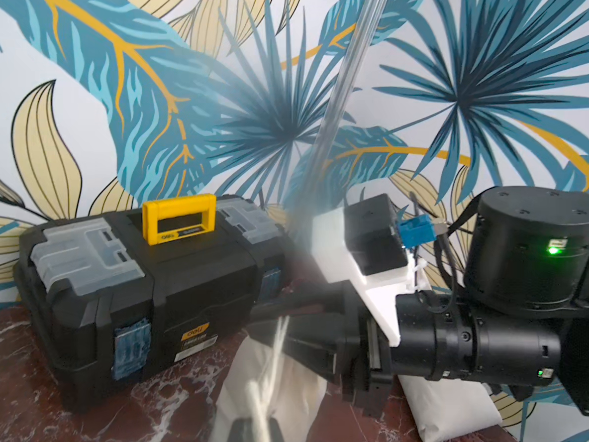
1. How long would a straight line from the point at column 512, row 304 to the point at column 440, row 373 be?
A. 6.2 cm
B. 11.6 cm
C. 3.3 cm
A
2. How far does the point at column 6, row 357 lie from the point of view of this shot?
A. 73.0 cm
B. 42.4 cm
B
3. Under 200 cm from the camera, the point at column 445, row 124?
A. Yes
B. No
A
